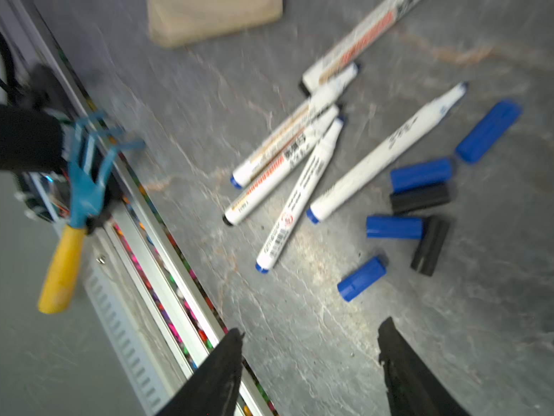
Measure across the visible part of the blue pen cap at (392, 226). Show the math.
Physical size ≈ 3.4 cm
Edges: (366, 226), (422, 228)
Size in the image = √((422 - 366)² + (228 - 226)²) = 56 px
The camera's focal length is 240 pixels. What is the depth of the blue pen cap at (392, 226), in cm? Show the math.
Depth = focal length × physical size / size in the image = 240 × 3.4 / 56 = 14.6 cm
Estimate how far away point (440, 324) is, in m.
0.157
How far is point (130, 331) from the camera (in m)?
0.255
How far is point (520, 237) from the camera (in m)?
0.141
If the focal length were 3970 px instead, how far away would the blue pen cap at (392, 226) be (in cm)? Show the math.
Depth = focal length × physical size / size in the image = 3970 × 3.4 / 56 = 241.0 cm
